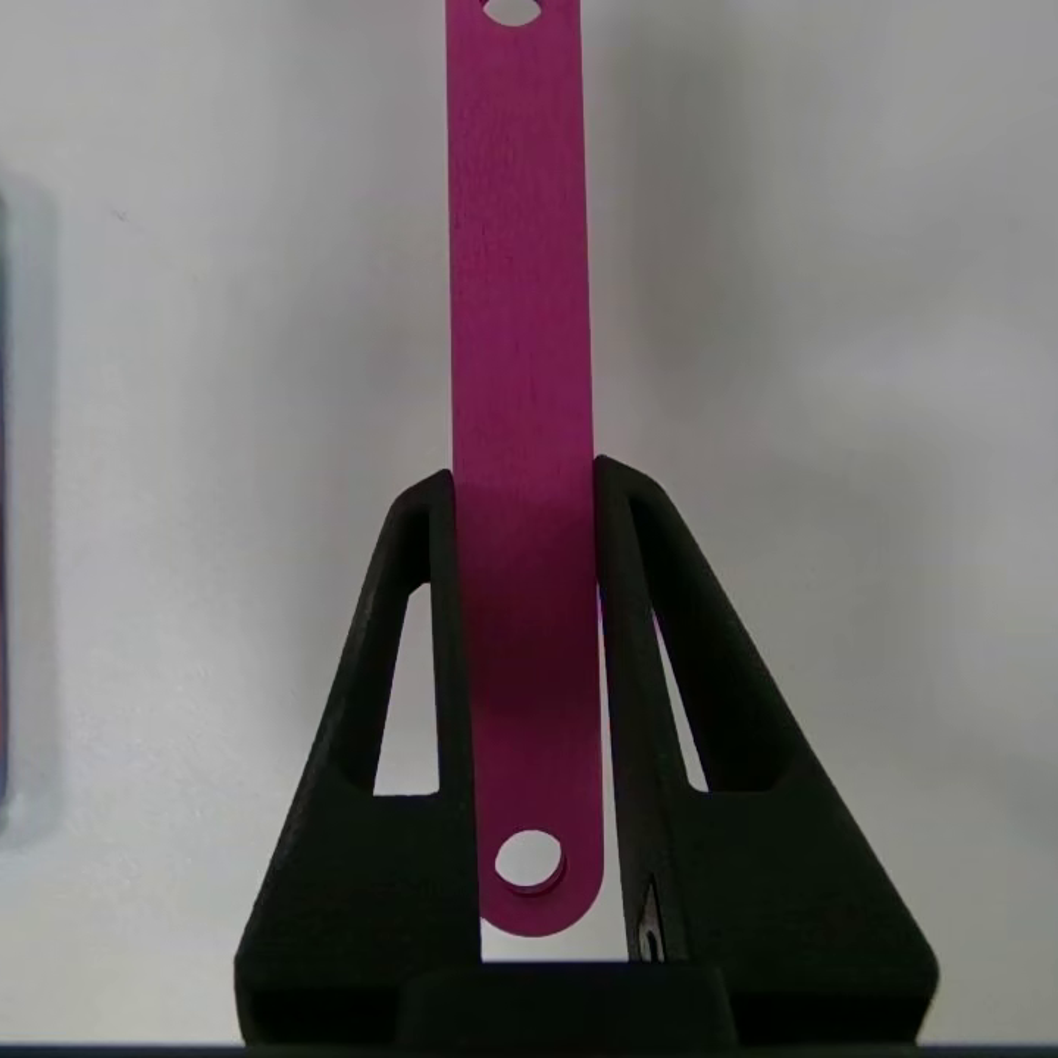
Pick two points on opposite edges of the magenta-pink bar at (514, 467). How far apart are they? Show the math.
Physical size ≈ 1.9 cm
Edges: (451, 469), (592, 466)
Size in pixels = √((592 - 451)² + (469 - 466)²) = 141 px
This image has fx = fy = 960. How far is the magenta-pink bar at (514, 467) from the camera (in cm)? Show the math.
Distance = focal length · physical size / size in pixels = 960 · 1.9 / 141 = 12.9 cm
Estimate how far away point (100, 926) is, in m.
0.17
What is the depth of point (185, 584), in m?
0.17
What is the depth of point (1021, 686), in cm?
15.8
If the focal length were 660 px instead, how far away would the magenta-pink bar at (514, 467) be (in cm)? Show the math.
Distance = focal length · physical size / size in pixels = 660 · 1.9 / 141 = 8.9 cm
